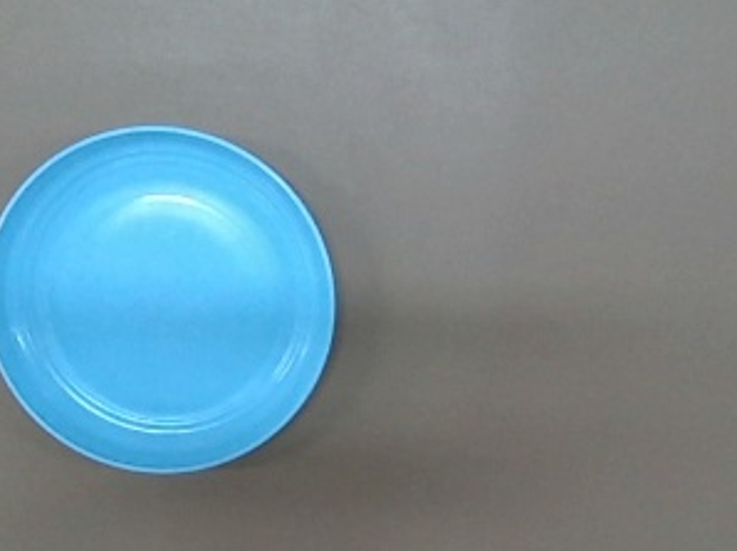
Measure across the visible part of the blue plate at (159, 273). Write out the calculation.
Physical size: about 19.7 cm
Opposite edges: (159, 127), (159, 470)
Apparent size = 470 - 127 = 343 px
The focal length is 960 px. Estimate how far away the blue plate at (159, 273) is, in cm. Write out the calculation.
Distance from the camera = focal length * physical size / apparent size = 960 * 19.7 / 343 = 55.1 cm
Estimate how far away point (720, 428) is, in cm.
57.3
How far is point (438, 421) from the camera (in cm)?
57.3
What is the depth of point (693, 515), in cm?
58.4
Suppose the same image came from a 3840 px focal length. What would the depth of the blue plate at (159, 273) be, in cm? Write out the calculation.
Distance from the camera = focal length * physical size / apparent size = 3840 * 19.7 / 343 = 220.5 cm
